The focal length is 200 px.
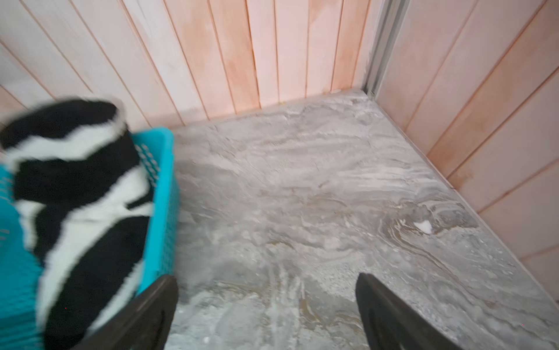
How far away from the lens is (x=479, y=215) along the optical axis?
336 mm

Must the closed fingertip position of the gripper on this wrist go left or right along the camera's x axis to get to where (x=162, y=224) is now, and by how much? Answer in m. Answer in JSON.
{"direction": "left", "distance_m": 0.126}

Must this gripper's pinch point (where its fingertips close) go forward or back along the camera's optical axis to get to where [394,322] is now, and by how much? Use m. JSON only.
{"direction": "back", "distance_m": 0.026}

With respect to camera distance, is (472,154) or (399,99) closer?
(472,154)

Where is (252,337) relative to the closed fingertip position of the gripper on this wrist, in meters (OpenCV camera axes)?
(-0.023, 0.128, 0.135)

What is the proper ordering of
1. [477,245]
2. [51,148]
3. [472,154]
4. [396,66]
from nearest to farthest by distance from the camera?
[51,148] → [477,245] → [472,154] → [396,66]

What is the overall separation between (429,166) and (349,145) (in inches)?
5.36

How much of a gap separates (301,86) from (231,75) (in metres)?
0.17

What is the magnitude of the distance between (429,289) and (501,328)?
65 mm

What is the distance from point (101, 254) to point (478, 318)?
1.461 feet

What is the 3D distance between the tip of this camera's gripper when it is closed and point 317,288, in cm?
18.7

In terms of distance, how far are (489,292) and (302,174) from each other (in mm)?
271

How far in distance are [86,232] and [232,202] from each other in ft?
0.63

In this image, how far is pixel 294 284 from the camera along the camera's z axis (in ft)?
0.84

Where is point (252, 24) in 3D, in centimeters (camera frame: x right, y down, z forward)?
(-3.6, -26.3, 37.0)

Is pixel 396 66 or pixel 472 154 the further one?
pixel 396 66

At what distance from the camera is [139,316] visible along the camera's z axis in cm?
6.8

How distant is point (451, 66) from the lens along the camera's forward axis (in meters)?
0.34

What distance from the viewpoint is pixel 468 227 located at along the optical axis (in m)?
0.27

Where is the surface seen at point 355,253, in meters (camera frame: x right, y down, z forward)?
(0.115, 0.102, 0.270)

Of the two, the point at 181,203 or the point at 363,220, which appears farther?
the point at 181,203

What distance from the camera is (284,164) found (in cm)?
38.0

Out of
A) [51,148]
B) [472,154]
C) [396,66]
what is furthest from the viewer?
[396,66]

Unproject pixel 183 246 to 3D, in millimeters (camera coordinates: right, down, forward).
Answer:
(-138, 107, 306)

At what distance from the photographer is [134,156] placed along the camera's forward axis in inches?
10.75

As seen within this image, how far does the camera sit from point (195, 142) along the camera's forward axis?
1.515 feet

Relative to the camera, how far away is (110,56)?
1.223ft
